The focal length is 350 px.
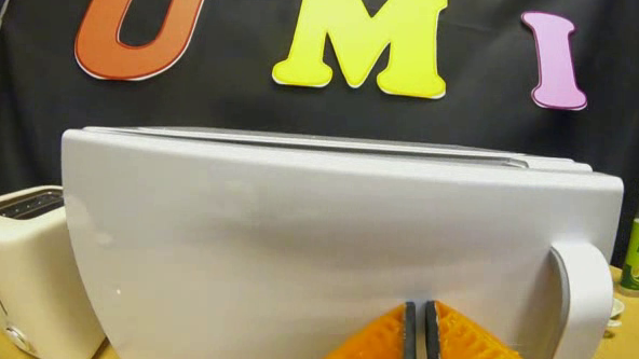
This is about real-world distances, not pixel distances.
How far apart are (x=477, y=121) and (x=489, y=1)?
1.118 feet

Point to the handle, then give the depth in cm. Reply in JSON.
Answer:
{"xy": [583, 308], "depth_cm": 10.3}

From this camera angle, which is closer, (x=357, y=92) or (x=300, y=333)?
(x=300, y=333)

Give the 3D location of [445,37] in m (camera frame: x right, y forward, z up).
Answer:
(0.247, 0.630, 0.341)

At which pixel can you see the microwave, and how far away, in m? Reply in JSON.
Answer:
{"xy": [302, 250], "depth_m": 0.137}

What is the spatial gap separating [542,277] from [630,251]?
16.93 inches

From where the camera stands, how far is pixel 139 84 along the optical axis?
0.565m

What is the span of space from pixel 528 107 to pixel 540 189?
634 millimetres

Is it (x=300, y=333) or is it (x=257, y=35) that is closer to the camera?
(x=300, y=333)

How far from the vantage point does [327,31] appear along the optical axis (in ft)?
2.008

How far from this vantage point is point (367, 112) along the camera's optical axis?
633 millimetres

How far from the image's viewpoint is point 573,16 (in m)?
0.605

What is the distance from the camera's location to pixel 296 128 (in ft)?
2.042

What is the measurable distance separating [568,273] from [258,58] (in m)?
0.613

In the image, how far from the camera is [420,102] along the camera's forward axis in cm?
63.7

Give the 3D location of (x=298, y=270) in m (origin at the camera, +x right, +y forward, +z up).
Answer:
(-0.010, 0.138, -0.042)

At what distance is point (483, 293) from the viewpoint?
133 millimetres

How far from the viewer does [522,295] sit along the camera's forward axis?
0.131 metres

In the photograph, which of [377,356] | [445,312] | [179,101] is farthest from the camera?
[179,101]
